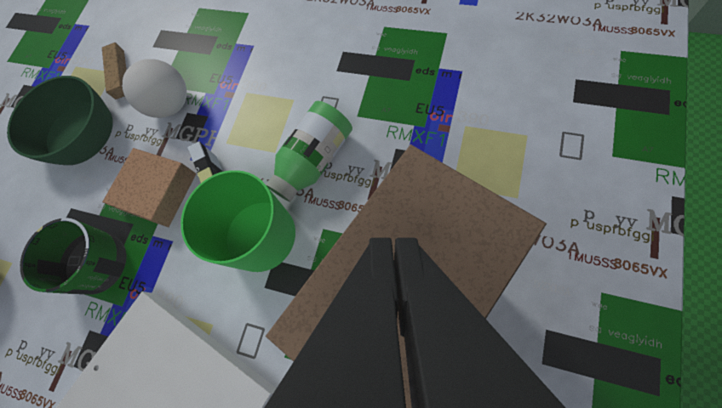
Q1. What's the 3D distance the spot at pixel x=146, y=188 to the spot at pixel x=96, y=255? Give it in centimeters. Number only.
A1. 8.2

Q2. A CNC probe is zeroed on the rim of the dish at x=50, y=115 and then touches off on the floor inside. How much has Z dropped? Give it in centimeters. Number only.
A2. 3.9

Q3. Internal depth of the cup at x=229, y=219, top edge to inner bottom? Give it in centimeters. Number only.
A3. 7.4

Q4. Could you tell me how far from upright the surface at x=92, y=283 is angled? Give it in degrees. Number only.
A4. 4

